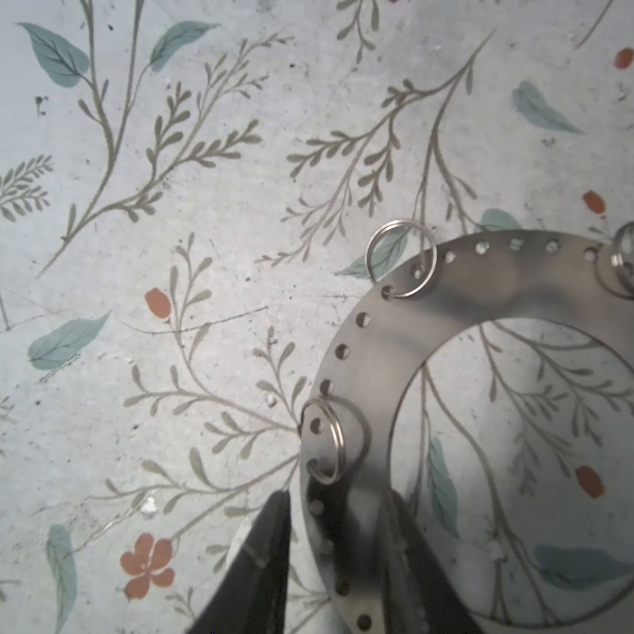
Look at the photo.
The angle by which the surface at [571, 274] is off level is 0 degrees.
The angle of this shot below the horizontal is 83 degrees.
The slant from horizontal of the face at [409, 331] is 3 degrees.
